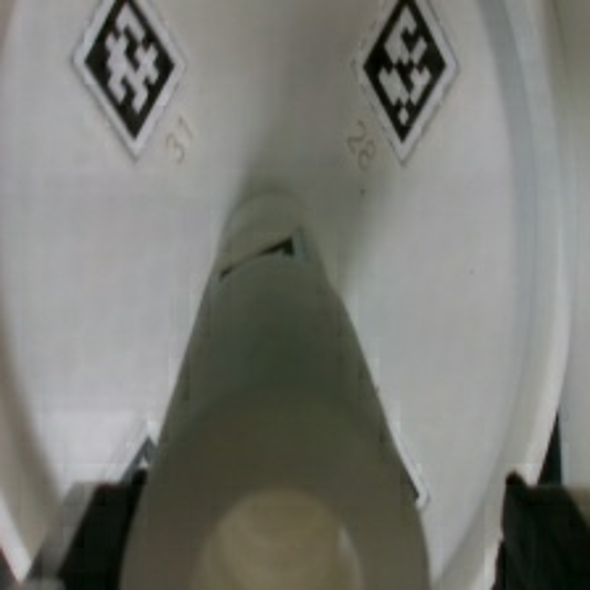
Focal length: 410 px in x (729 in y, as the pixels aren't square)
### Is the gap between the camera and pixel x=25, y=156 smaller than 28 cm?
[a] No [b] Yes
b

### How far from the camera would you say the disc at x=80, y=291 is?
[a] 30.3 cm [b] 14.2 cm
b

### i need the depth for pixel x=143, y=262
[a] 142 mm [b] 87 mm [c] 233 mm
a

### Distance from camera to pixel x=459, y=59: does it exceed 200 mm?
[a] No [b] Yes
a

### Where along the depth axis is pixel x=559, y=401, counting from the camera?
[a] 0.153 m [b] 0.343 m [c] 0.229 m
a

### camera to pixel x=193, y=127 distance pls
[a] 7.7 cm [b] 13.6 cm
b

